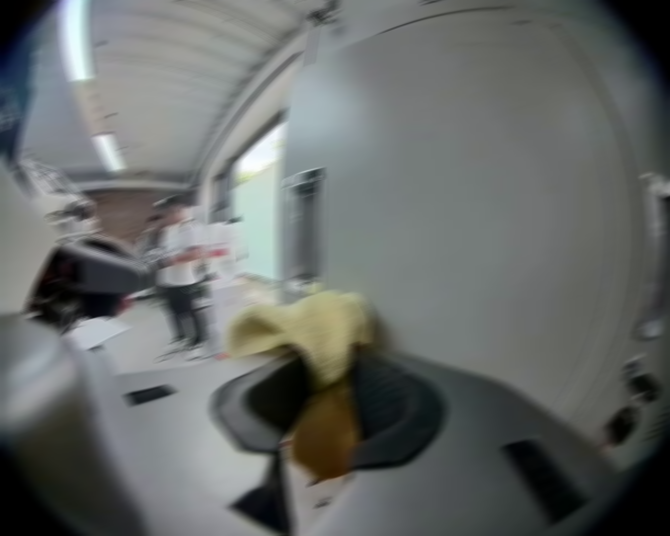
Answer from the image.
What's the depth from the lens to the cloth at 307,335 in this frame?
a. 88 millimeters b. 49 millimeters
a
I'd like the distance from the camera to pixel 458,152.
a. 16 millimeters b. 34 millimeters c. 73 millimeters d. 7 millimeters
c
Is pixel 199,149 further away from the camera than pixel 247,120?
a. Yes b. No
a
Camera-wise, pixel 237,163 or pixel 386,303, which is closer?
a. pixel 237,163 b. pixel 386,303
b
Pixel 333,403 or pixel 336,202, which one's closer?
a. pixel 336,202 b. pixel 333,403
b
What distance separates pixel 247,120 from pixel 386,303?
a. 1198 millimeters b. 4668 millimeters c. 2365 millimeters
c
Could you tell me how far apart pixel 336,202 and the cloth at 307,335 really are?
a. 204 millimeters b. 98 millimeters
b
